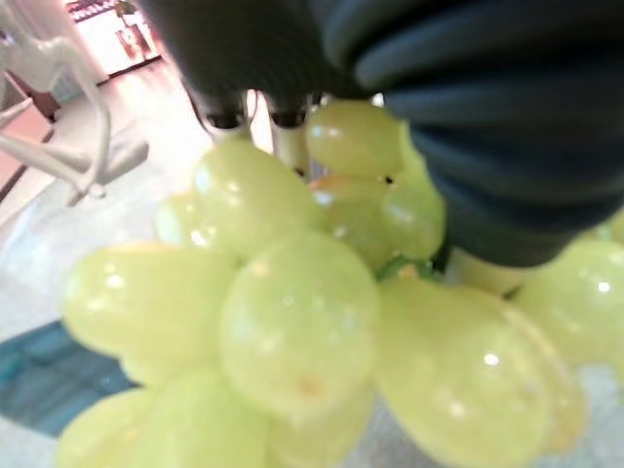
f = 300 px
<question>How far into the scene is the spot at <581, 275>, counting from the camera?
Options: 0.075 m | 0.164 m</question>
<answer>0.075 m</answer>
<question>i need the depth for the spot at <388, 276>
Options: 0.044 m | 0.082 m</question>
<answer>0.082 m</answer>
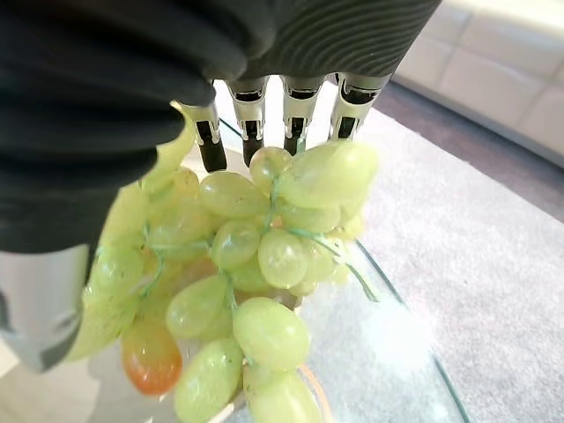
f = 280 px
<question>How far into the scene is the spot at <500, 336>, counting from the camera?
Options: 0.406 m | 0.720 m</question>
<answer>0.406 m</answer>
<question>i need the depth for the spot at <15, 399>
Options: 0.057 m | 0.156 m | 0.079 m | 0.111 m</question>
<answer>0.156 m</answer>
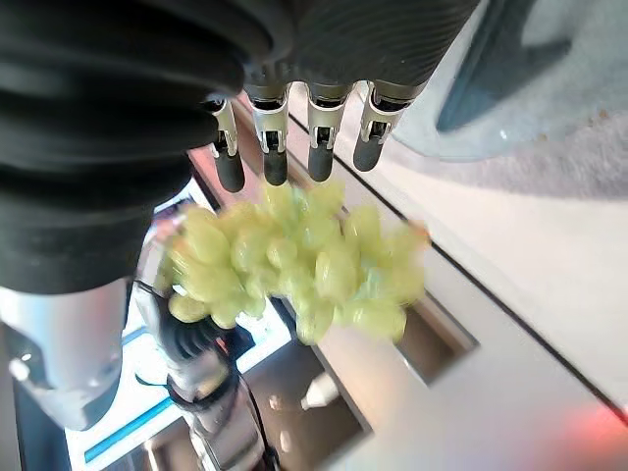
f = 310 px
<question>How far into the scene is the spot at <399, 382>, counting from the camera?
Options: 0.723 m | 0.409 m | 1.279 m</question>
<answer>1.279 m</answer>
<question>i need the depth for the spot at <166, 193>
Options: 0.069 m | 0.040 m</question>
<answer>0.069 m</answer>
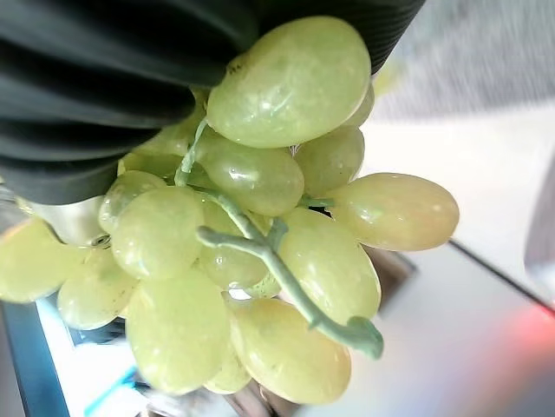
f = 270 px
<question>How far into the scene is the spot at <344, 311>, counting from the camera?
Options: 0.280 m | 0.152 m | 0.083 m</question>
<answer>0.083 m</answer>
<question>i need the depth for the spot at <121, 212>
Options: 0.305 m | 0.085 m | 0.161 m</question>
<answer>0.085 m</answer>
